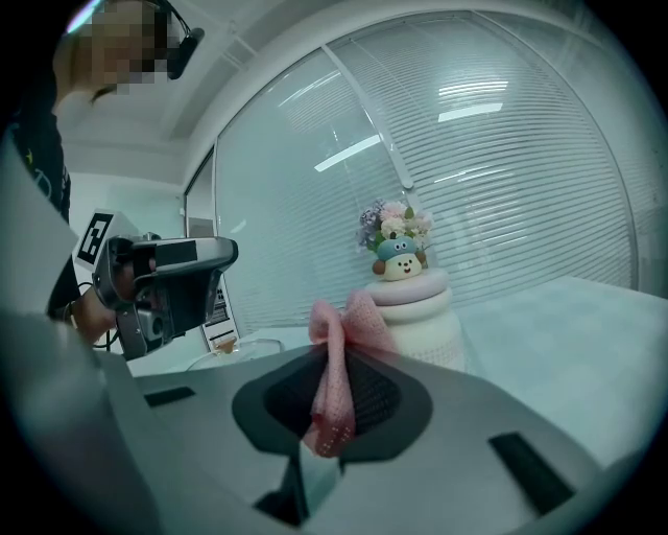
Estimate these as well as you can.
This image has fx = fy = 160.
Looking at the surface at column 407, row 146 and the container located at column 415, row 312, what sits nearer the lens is the container located at column 415, row 312.
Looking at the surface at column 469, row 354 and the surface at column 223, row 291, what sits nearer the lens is the surface at column 469, row 354.
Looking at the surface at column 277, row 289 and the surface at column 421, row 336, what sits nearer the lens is the surface at column 421, row 336.
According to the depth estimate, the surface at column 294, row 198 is 24.3 inches from the camera.
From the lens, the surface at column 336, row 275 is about 22.3 inches away.
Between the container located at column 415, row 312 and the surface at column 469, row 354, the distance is 9.1 inches.
